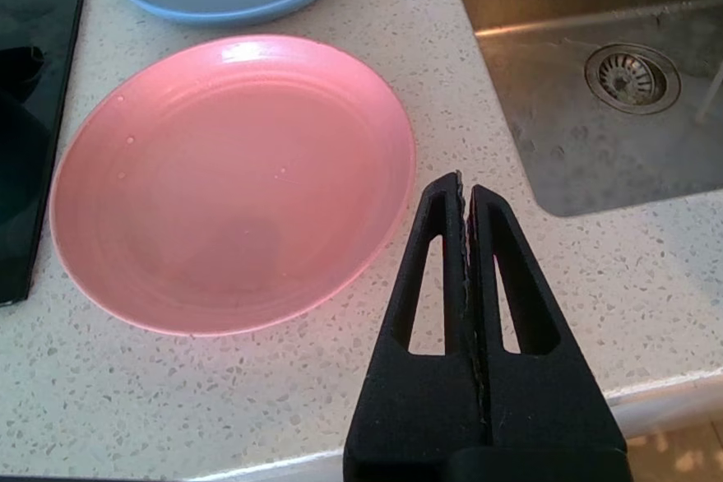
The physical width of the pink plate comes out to 19.8 centimeters.
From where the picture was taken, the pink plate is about 31.5 centimeters away.
